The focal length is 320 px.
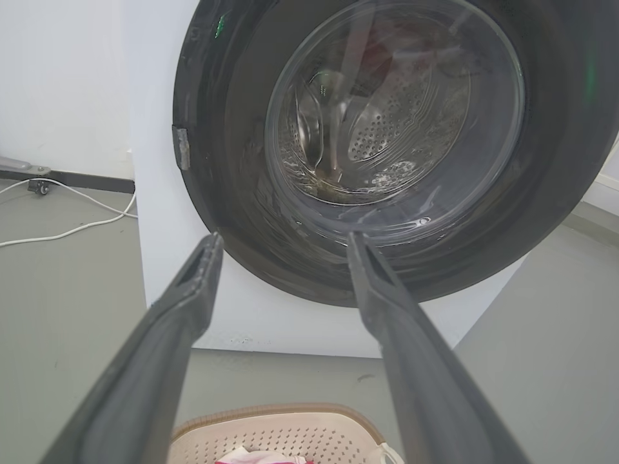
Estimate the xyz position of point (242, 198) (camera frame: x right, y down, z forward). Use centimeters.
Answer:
(-8.3, -4.2, 38.8)

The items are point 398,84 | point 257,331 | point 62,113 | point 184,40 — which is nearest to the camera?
point 184,40

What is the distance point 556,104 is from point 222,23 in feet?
1.179

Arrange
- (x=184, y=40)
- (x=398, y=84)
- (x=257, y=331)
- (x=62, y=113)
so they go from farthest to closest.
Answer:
(x=62, y=113) > (x=257, y=331) > (x=398, y=84) > (x=184, y=40)

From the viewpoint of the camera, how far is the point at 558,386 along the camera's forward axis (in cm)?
73.0

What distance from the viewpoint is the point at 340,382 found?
644 millimetres

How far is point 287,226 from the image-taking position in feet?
1.406

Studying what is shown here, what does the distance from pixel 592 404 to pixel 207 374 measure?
0.834m

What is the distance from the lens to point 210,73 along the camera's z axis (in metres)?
0.302

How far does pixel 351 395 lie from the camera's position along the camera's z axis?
0.626 m

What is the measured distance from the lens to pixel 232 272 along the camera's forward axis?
0.490 m

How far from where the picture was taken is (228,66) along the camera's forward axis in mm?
303

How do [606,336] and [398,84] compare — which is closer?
[398,84]

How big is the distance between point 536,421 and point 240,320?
2.080 ft

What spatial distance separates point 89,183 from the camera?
1015 mm

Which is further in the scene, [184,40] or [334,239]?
[334,239]

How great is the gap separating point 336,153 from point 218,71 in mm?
196

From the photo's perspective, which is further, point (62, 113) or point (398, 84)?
point (62, 113)

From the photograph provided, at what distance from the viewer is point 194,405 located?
0.547 metres

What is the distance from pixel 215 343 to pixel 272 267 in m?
0.259

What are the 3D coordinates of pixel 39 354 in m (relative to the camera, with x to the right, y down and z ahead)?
(-0.508, 0.232, 0.559)

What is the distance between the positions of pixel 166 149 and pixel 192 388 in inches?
17.13

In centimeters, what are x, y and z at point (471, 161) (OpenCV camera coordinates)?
(21.5, -9.4, 42.5)
